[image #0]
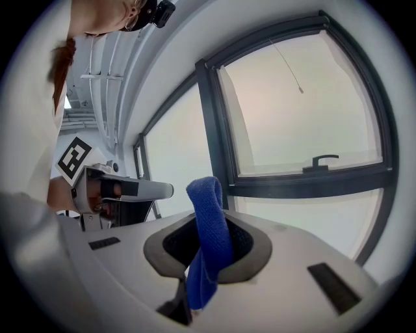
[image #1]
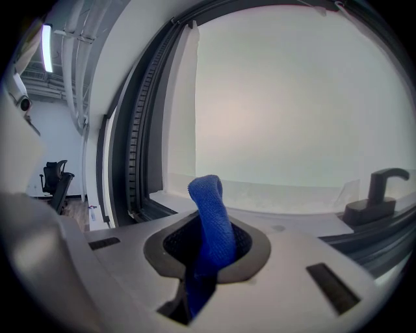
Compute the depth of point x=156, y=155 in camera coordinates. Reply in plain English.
The distance from the camera to point x=156, y=155 is 202 mm.
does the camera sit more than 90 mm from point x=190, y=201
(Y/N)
Y.
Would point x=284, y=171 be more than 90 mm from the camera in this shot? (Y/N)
Y.
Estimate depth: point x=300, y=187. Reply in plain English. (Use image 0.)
The depth of point x=300, y=187 is 317 mm.
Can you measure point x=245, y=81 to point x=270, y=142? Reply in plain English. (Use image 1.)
The distance separating point x=245, y=81 and point x=270, y=142 is roughly 119 mm.
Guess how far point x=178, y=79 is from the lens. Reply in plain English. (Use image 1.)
Relative to the camera, point x=178, y=79 sits at a depth of 224 mm.
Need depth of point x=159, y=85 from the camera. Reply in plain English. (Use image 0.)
Measured from the camera, point x=159, y=85 is 673 mm away.
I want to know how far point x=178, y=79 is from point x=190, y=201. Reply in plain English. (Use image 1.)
The distance of point x=178, y=79 from point x=190, y=201 is about 324 mm.
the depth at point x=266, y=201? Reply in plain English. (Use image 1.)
The camera is separated from point x=266, y=201 by 124 mm.
